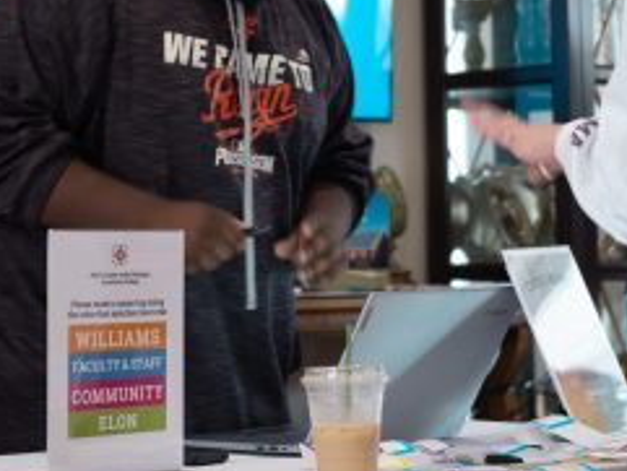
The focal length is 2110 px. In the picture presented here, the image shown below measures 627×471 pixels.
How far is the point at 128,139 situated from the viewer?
7.80 feet

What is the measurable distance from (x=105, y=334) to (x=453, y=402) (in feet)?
2.10

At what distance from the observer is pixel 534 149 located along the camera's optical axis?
1900mm

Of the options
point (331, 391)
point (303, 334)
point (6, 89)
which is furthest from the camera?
point (303, 334)

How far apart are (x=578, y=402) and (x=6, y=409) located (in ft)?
2.17

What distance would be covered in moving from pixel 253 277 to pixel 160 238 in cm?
53

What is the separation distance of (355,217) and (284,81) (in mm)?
186

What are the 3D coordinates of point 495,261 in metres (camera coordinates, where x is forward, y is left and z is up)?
(5.26, -0.45, -0.06)

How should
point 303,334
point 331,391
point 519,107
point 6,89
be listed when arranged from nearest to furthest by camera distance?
1. point 331,391
2. point 6,89
3. point 303,334
4. point 519,107

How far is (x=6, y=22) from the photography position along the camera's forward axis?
237 centimetres

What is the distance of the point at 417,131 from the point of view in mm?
5384

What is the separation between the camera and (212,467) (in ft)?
6.90

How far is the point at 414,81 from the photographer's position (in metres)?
5.38

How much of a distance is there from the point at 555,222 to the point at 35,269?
2.98m

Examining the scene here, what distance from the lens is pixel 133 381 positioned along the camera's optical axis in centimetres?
191

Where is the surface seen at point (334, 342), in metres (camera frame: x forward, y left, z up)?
(4.59, -0.05, -0.23)

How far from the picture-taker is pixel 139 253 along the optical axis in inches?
74.3

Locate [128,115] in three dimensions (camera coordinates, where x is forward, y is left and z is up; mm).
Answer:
(2381, 208, 135)

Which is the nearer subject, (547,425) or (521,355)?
(547,425)

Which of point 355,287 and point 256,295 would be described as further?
point 355,287

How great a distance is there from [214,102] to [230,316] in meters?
0.25

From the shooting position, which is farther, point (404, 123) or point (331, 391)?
point (404, 123)

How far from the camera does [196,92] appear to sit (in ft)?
7.93
